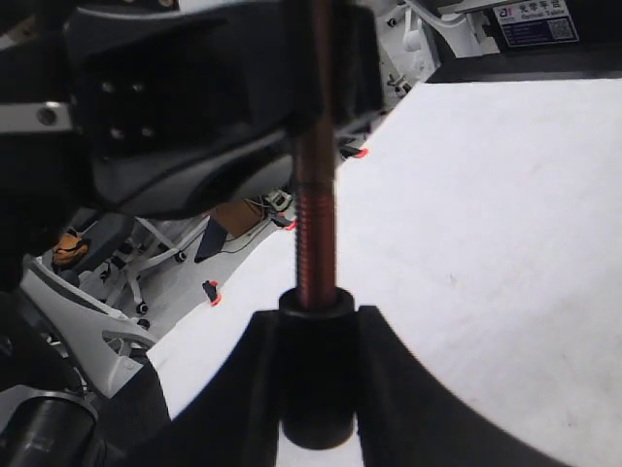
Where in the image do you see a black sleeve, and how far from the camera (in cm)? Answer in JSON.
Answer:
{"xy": [317, 374], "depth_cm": 10.4}

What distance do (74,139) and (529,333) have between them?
0.343 metres

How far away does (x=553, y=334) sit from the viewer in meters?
0.354

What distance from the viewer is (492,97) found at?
0.652 metres

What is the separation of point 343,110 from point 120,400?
64.9 cm

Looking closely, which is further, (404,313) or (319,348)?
(404,313)

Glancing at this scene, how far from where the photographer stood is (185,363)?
60.9 cm

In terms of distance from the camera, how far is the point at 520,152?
0.532 meters

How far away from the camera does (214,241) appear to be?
2.775m

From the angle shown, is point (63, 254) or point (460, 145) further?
point (63, 254)

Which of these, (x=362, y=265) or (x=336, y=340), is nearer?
(x=336, y=340)

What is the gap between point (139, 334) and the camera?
1.113 m

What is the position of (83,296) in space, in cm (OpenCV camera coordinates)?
(-54.7, 19.6, 113.6)

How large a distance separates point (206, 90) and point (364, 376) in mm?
75

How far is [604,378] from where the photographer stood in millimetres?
310

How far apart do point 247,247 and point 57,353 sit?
4.396ft

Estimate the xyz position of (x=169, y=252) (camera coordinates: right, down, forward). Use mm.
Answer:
(-894, 242, 2947)

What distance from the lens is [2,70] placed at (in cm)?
15.2
